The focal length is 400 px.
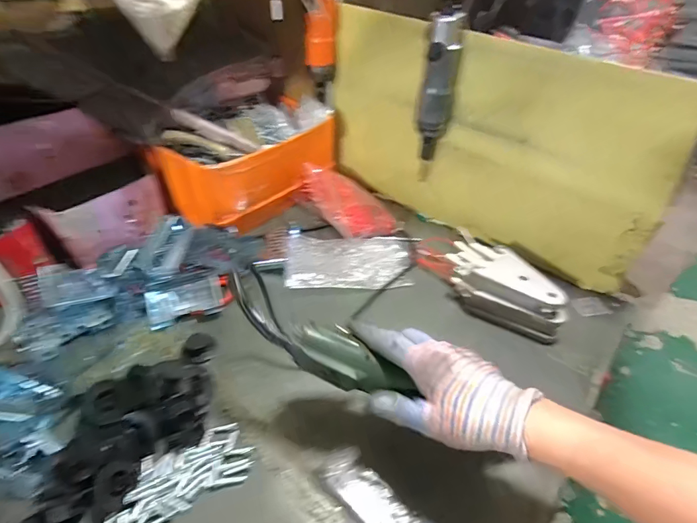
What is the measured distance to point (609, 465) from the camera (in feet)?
0.874

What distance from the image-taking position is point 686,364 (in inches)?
55.23

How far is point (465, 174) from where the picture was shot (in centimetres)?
57.2

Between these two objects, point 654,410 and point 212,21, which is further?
point 654,410

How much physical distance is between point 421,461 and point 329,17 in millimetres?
564

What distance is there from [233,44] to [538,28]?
33.93 inches

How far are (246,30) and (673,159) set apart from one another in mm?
598

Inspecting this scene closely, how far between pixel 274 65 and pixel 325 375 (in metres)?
0.540

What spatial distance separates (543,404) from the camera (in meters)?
0.293

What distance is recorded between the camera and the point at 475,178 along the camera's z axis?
56.3 cm

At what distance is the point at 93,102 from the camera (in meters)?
0.524

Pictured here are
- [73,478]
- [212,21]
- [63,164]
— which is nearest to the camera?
[73,478]

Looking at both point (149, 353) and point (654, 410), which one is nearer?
point (149, 353)

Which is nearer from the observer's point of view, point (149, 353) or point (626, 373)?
point (149, 353)

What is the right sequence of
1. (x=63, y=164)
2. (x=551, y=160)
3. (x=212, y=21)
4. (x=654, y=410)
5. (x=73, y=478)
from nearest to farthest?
(x=73, y=478)
(x=551, y=160)
(x=63, y=164)
(x=212, y=21)
(x=654, y=410)

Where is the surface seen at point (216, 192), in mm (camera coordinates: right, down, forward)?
(-179, -94, 542)

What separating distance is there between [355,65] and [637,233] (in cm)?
43.6

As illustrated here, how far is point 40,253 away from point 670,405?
172.8cm

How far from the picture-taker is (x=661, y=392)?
133.5 cm

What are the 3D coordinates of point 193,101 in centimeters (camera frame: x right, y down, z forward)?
(-23.3, -24.0, 59.9)

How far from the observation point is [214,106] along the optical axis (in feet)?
2.034

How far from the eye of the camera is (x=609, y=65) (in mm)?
385

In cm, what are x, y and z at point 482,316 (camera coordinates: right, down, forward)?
(16.9, 7.0, 50.1)
